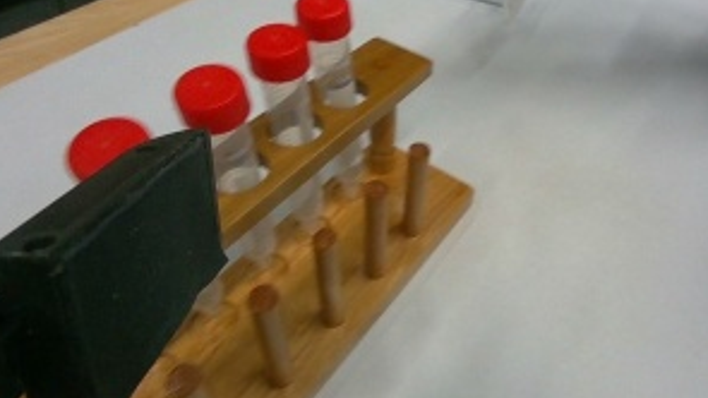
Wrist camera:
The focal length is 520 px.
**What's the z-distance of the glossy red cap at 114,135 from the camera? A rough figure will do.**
Approximately 5 inches

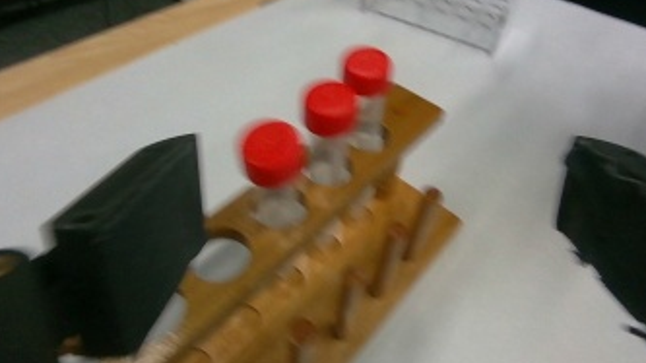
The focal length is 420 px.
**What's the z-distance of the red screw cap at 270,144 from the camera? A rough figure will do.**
Approximately 5 inches

